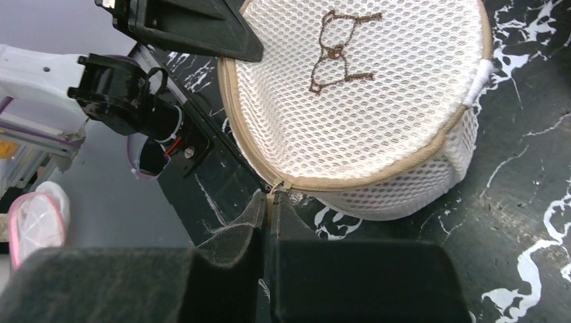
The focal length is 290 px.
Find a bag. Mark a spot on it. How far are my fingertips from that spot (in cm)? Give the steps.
Where the fingertips would meet: at (270, 199), depth: about 14.9 cm
Bag: at (357, 101), depth: about 16.0 cm
Ahead = object depth - fingertip depth = 16.0 - 14.9 = 1.1 cm
Right of the fingertips: about 4.7 cm
Down from the fingertips: about -5.2 cm
Straight-line distance = sqrt(ahead^2 + right^2 + down^2) = sqrt(1.1^2 + 4.7^2 + (-5.2)^2) = 7.1 cm
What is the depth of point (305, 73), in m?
0.18
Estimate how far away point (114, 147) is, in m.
0.58
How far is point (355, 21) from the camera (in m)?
0.17
